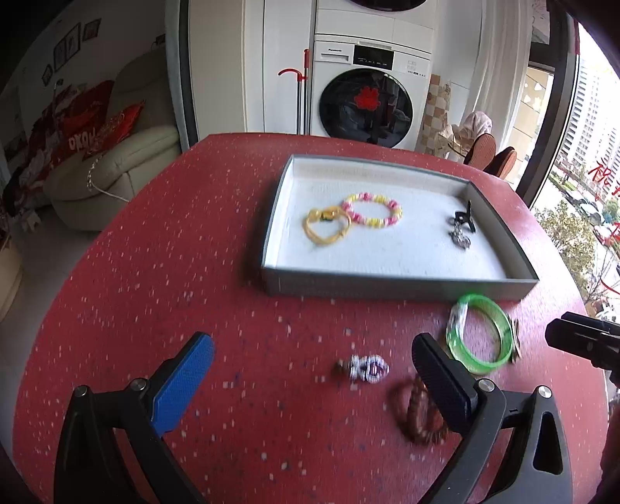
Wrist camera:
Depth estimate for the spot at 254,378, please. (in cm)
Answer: 15.0
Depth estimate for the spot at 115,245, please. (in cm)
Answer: 23.2
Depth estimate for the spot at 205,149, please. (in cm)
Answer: 42.2
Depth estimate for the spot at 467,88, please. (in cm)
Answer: 85.3
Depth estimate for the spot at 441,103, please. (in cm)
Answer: 96.1
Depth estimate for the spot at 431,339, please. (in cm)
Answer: 9.7
